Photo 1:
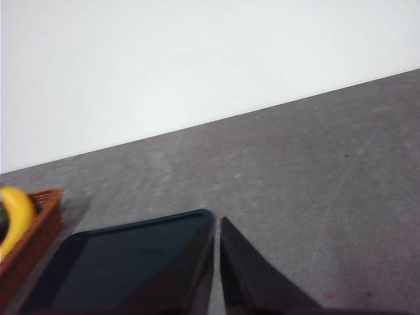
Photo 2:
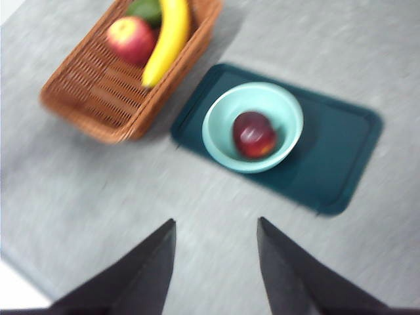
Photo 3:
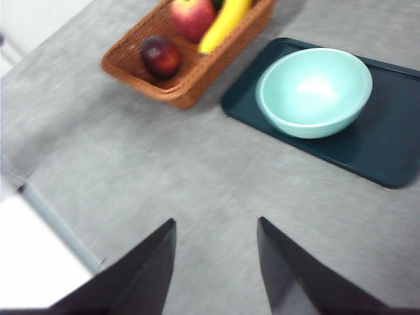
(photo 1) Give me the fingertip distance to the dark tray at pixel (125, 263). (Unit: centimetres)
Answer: 34.9 centimetres
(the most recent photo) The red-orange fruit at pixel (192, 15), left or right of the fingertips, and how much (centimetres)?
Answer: Left 3.8 centimetres
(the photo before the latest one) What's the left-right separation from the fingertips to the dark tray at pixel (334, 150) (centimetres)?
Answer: Right 15.6 centimetres
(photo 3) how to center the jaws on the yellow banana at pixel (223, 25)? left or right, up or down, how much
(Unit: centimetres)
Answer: Right 1.2 centimetres / up 9.5 centimetres
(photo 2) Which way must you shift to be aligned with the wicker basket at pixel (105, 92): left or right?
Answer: Left
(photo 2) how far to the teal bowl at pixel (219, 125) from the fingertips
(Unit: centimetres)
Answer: 28.7 centimetres
